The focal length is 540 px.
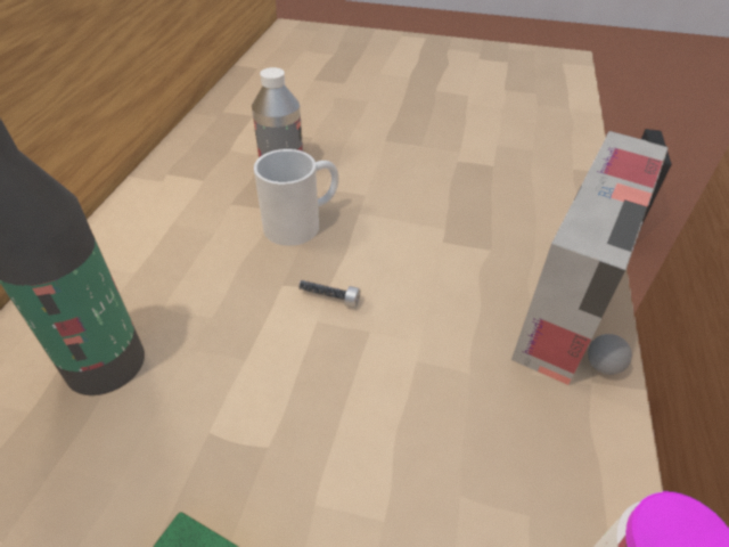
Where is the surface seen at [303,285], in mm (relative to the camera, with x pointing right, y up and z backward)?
(-68, -13, -598)

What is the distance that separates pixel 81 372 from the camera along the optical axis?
0.48 meters

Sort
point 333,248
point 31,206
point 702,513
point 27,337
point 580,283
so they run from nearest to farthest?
point 702,513 < point 31,206 < point 580,283 < point 27,337 < point 333,248

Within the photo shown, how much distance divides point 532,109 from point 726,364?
61.7cm

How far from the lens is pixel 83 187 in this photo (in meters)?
0.69

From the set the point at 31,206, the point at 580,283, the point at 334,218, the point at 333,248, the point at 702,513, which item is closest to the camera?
the point at 702,513

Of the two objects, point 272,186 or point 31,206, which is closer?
point 31,206

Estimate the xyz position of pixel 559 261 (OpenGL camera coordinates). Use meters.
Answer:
(0.160, 0.010, -0.443)

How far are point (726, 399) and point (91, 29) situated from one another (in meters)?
1.20

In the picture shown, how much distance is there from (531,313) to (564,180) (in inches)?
13.92

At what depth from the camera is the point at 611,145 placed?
54.3 cm

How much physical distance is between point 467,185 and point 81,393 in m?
0.54

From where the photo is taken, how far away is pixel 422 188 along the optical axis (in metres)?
0.76

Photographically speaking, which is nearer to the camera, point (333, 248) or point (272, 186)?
point (272, 186)

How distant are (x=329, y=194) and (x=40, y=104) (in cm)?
33.9

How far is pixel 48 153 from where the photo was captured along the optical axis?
2.043ft

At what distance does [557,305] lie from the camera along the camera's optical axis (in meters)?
0.47

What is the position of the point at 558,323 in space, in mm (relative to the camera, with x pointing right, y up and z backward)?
(174, -44, -484)

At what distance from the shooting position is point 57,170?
0.64 meters

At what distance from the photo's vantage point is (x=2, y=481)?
17.77 inches

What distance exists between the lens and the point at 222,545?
0.39m

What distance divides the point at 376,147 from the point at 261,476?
53.1 cm

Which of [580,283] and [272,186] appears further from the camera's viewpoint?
[272,186]
